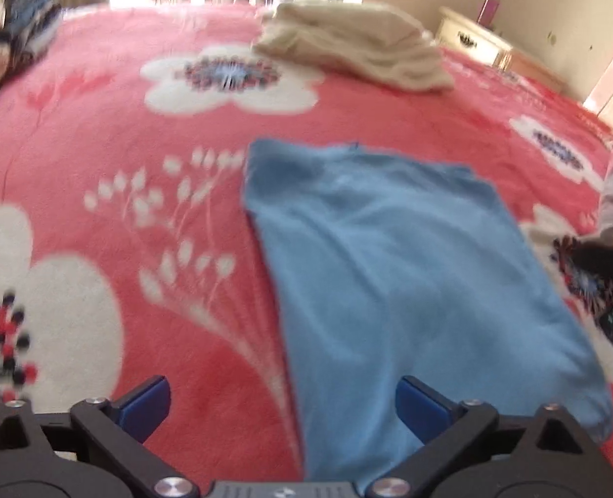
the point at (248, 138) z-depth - 13.0 in
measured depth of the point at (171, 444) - 5.9 in
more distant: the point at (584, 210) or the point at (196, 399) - the point at (584, 210)
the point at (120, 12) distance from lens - 22.3 in
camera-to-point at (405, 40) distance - 20.7 in
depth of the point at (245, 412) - 6.7 in
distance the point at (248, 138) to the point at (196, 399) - 9.4 in
